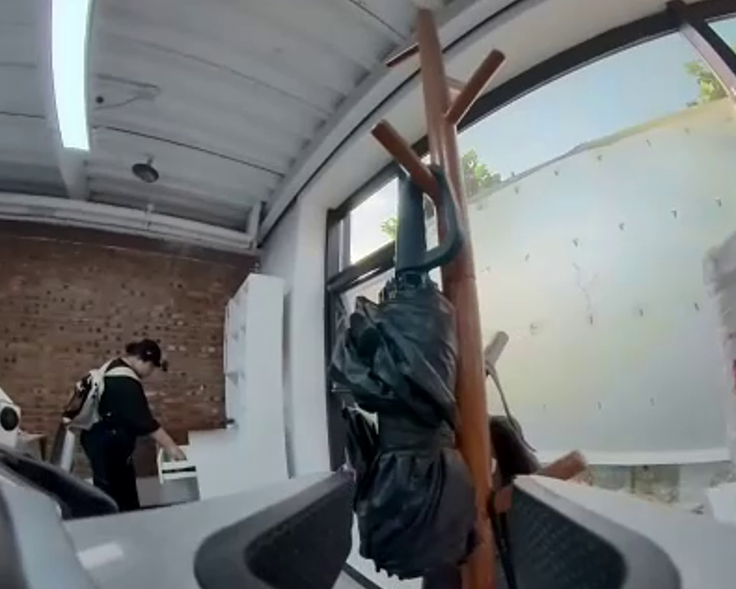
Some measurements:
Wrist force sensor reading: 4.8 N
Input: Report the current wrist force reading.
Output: 4.8 N
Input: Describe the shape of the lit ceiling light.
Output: Long and narrow strip
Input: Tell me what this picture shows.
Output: A dark umbrella hangs on a wooden coat rack by a large window, while a person with a backpack reaches toward a white drawer near a brick wall.
Input: How far back from the lens is the spot @ x=403, y=427?
Output: 16.9 cm
Input: How far is the spot @ x=403, y=427 located from the point at x=222, y=220?
Output: 343.9 cm
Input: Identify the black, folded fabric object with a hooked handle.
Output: It is a closed umbrella.
Input: Is the point at x=245, y=392 further back in the scene than the point at x=468, y=453?
Output: Yes
